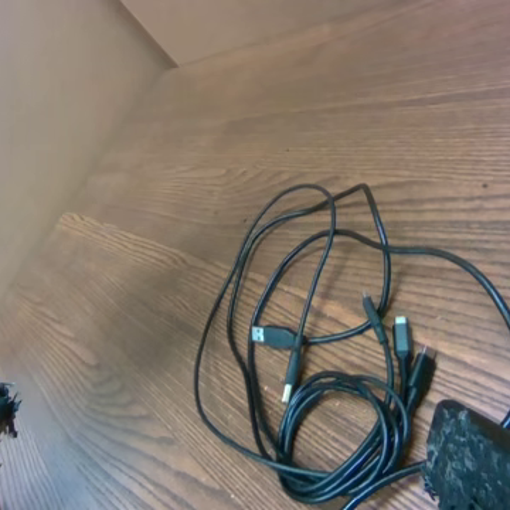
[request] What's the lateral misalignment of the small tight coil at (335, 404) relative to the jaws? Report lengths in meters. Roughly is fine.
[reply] 0.08m right.
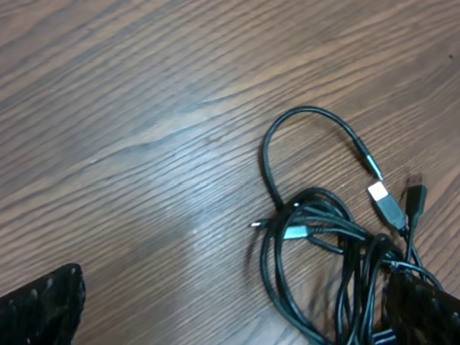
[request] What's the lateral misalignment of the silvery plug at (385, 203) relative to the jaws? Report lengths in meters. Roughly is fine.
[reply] 0.12m right.
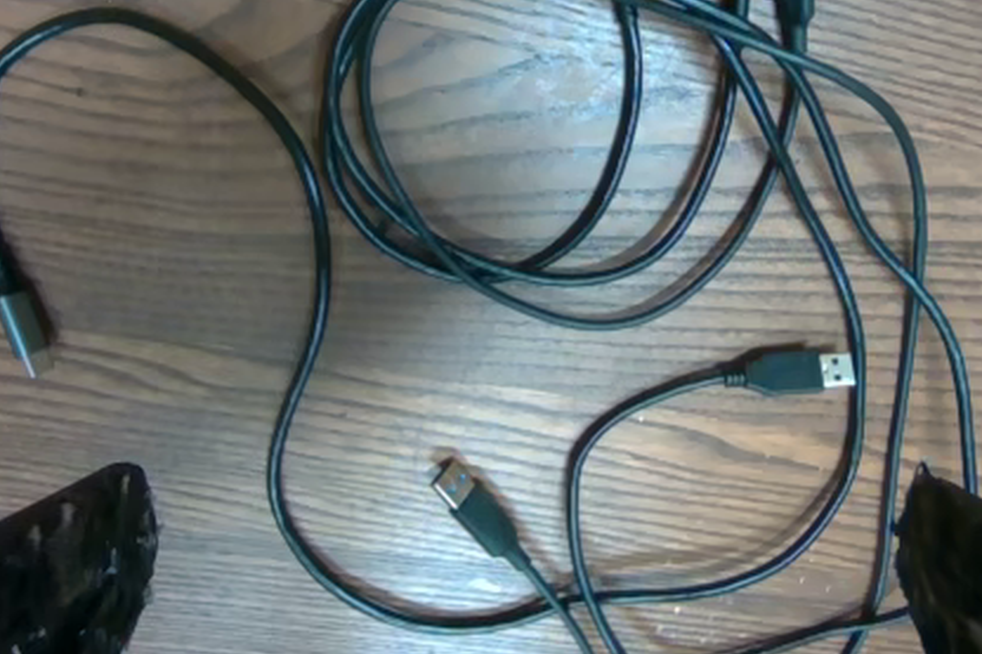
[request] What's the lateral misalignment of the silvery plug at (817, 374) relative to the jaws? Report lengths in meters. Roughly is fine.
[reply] 0.11m right.
